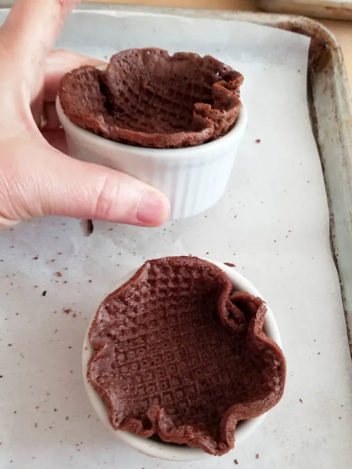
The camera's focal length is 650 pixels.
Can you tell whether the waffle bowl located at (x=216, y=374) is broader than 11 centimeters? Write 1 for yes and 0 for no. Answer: 0
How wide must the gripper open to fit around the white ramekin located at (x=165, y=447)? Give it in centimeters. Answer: 8.6 centimeters
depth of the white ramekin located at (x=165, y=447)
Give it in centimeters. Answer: 27.9 centimeters
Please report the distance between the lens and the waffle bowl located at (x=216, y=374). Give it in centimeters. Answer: 30.2 centimeters
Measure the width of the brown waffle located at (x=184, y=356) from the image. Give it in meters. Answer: 0.089 meters
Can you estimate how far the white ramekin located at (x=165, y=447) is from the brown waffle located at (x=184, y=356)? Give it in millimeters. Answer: 45 millimeters
